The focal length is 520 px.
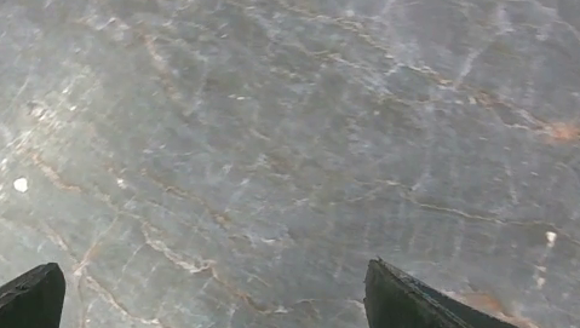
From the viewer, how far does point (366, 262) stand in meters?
0.288

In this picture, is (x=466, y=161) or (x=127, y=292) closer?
(x=127, y=292)

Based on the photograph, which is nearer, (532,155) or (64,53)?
(64,53)

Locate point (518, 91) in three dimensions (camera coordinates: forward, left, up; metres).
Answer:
(0.301, -0.120, 0.038)

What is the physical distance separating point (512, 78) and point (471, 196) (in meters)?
0.066

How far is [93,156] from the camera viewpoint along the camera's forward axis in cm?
27.3

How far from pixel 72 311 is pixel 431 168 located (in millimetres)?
210

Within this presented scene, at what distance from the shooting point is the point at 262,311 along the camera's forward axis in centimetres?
28.1

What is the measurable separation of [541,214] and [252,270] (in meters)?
0.159

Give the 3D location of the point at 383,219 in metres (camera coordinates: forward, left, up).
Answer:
(0.290, -0.049, -0.031)

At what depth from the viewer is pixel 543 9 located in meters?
0.305

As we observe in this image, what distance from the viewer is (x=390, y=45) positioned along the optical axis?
0.966 ft

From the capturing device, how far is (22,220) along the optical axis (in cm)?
26.7

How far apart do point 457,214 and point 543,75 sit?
86 millimetres

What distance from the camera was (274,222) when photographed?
0.930ft

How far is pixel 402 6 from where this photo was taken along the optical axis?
11.65 inches

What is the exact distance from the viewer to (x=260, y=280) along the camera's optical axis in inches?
11.07

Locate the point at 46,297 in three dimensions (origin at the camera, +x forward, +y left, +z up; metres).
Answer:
(0.126, 0.063, -0.034)

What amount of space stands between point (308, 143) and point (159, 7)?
0.353ft

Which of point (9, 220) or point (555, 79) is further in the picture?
point (555, 79)

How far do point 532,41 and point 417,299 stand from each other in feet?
0.762
